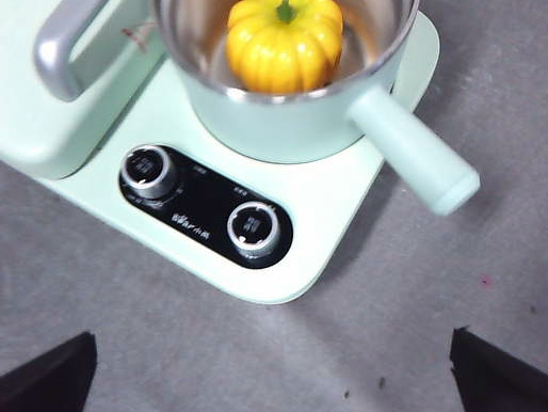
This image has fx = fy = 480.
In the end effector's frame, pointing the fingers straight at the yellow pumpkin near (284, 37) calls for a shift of 0.01 metres to the right and 0.08 metres up.
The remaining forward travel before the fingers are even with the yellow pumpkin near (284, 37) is 0.22 metres.
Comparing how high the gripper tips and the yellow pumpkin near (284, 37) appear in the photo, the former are lower.
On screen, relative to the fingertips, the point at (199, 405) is lower.
